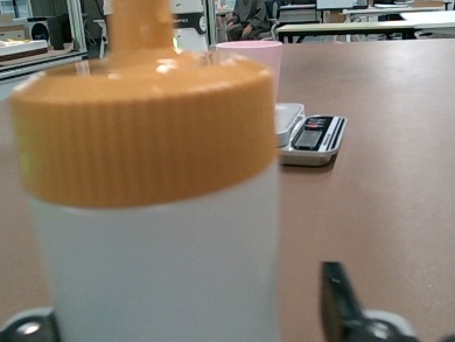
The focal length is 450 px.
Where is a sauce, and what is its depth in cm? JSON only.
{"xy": [149, 181], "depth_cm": 8.5}
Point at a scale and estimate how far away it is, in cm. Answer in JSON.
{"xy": [315, 138], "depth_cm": 49.6}
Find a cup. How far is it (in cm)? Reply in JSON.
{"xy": [268, 55], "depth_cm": 50.1}
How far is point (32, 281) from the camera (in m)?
0.29
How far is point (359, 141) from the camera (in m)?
0.54
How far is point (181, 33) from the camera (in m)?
1.11
